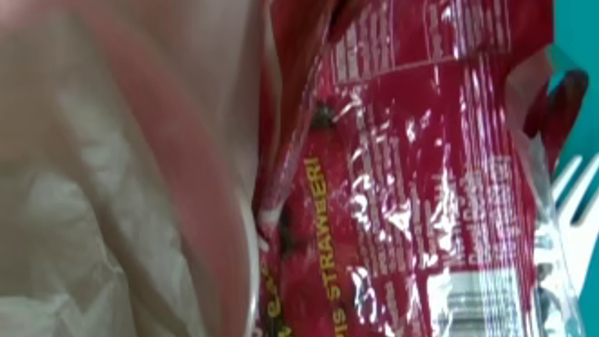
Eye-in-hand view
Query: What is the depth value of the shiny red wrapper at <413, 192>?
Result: 121 millimeters.
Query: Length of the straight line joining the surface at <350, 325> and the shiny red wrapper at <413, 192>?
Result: 30 millimeters.
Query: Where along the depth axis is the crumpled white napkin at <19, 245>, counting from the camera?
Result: 93 millimeters.
